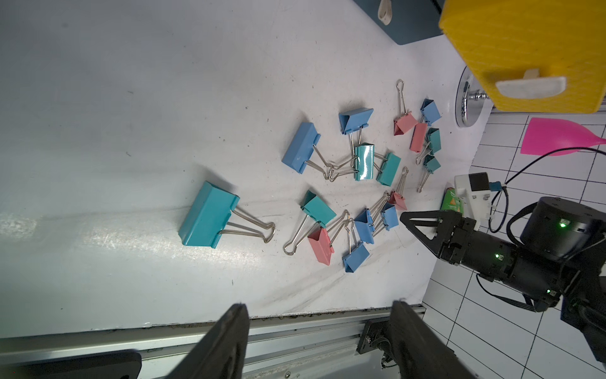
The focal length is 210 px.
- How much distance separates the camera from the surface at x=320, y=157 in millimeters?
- About 280 mm from the camera.
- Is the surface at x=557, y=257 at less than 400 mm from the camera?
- Yes.
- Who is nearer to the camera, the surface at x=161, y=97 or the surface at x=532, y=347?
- the surface at x=161, y=97
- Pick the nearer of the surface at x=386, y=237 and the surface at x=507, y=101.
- I'd say the surface at x=507, y=101.
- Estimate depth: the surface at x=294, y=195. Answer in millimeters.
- I'd estimate 267 mm.
